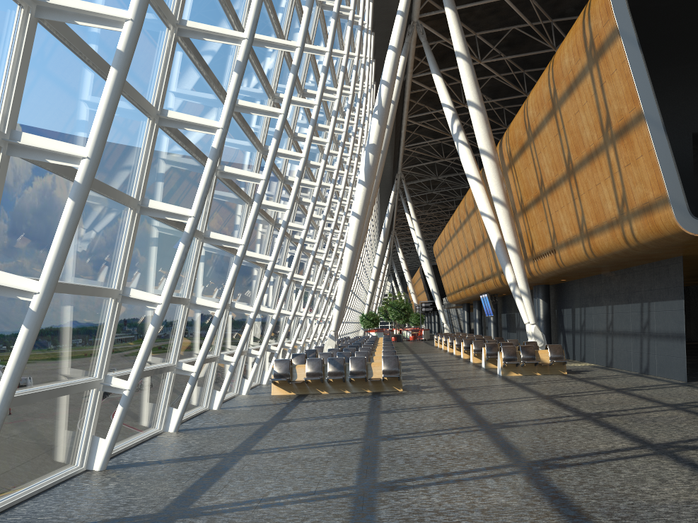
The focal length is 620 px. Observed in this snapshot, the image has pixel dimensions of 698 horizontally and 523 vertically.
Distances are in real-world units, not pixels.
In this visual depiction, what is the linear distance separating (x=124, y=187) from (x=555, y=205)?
44.4 feet

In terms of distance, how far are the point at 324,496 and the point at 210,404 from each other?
7463 millimetres

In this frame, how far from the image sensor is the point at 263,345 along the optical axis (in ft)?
51.1

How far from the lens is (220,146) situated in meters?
7.75

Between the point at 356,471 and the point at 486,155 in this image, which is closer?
the point at 356,471

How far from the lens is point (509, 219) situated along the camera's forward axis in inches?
873

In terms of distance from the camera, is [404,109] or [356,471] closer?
[356,471]

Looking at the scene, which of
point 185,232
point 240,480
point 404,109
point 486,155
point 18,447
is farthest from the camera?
point 404,109

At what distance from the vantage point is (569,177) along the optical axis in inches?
640

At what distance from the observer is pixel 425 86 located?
36.3 meters

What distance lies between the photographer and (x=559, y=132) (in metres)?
16.1

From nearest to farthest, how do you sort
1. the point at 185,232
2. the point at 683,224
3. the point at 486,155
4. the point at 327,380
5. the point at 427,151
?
the point at 185,232 < the point at 683,224 < the point at 327,380 < the point at 486,155 < the point at 427,151

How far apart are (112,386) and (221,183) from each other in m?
4.70

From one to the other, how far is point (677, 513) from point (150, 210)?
646cm

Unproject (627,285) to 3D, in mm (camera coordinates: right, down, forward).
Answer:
(8164, 703, 18312)

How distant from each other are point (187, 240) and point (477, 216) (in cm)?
2335

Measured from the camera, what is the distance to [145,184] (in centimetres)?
780

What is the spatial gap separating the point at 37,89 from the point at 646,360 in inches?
642

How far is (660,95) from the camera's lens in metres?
17.7

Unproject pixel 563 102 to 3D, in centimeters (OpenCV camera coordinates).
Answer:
(512, -376, 1540)

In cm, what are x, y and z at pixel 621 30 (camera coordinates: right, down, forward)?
(498, -419, 1192)

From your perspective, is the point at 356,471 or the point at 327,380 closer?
the point at 356,471

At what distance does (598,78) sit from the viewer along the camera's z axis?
13171 mm
